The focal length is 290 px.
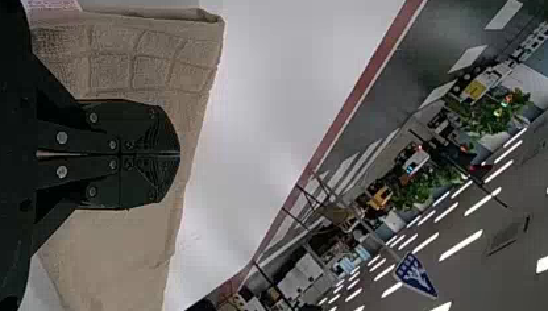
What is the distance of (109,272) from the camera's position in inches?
14.62

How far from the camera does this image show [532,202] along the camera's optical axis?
5159mm

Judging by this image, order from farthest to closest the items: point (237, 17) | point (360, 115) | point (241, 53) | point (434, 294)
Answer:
point (360, 115), point (434, 294), point (241, 53), point (237, 17)

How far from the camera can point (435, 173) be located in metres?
10.270

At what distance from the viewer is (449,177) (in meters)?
10.164

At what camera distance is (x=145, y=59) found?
0.691 ft

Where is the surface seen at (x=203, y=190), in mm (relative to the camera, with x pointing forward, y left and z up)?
(438, 108, -54)

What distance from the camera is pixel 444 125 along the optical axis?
825.7 cm

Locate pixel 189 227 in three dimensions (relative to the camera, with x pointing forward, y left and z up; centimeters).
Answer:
(49.5, 14.7, -12.5)

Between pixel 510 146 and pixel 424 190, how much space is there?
321.0 cm

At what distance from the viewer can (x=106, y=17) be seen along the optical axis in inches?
6.82

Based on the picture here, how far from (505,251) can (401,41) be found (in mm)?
3915

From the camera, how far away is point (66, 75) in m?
0.181

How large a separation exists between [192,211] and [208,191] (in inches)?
1.81

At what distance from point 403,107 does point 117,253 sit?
5556 millimetres

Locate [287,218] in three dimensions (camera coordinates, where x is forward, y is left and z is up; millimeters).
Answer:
(4891, -237, -1072)

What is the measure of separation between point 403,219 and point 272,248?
6.659 meters

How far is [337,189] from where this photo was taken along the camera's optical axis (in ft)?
20.713

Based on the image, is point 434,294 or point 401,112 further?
point 401,112

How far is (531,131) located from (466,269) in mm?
7638

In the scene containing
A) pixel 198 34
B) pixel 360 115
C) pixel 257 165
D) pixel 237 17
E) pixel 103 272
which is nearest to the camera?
pixel 198 34

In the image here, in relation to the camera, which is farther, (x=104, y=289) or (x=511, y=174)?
(x=511, y=174)
